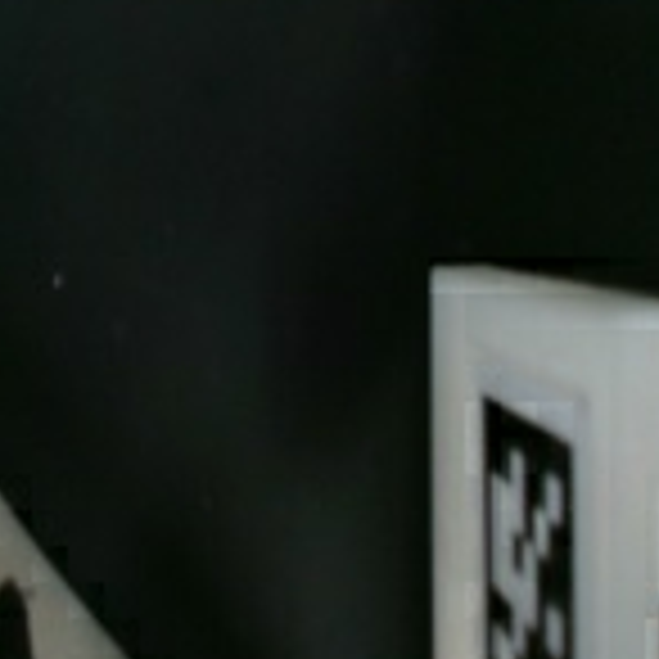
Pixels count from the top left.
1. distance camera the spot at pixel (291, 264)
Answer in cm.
Approximately 10.8 cm.
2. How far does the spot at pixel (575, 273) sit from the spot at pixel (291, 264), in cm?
It comes to 4.4 cm.
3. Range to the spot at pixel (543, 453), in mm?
Its depth is about 76 mm.
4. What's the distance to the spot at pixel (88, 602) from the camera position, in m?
Maybe 0.115 m.
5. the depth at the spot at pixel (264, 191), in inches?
I'd estimate 4.1 in.
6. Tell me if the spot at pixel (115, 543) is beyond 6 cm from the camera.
Yep.
